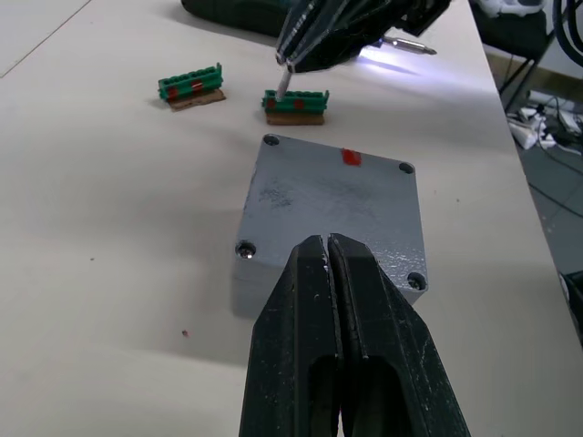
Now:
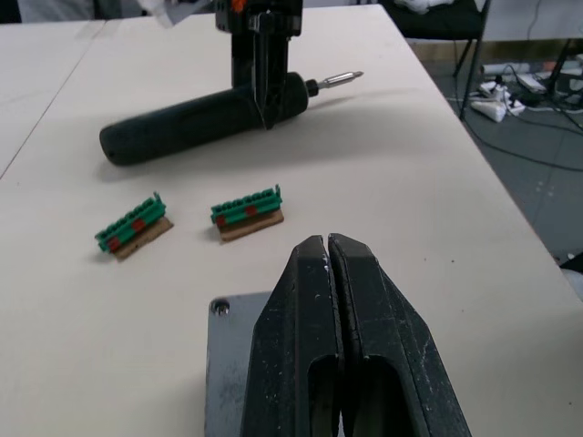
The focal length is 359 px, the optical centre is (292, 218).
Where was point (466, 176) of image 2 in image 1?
[493, 142]
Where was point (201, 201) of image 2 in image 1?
[255, 86]
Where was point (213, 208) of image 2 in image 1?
[267, 91]
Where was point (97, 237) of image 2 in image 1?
[161, 82]
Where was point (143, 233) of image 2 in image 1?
[198, 95]
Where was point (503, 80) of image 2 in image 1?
[544, 111]
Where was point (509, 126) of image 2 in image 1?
[534, 156]
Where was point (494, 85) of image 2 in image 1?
[534, 112]
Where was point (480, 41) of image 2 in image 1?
[536, 65]
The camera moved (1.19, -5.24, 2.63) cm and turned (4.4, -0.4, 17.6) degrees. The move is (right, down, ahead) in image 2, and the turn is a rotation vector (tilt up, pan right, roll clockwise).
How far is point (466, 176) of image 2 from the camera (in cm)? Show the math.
Match in image 1: (493, 142)
Lens distortion: small
Without the rotation = (493, 142) rotated by (-4.4, 0.4, -17.6) degrees = (465, 113)
Parallax in y = 113 - 176 = -63 px
Pixels from centre = 113 - 218 = -105 px
Depth = (focal length * move down - pixels from centre * move ahead) / parallax = (359 * (-5.24) - (-105) * 2.63) / (-63) = (-1881.16 - (-276.15)) / (-63) = -1605.01 / (-63) = 25.5 cm
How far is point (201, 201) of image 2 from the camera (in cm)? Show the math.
Match in image 1: (255, 86)
Lens distortion: small
Without the rotation = (255, 86) rotated by (-4.4, 0.4, -17.6) degrees = (225, 133)
Parallax in y = 133 - 201 = -68 px
Pixels from centre = 133 - 218 = -85 px
Depth = (focal length * move down - pixels from centre * move ahead) / parallax = (359 * (-5.24) - (-85) * 2.63) / (-68) = (-1881.16 - (-223.55)) / (-68) = -1657.61 / (-68) = 24.4 cm
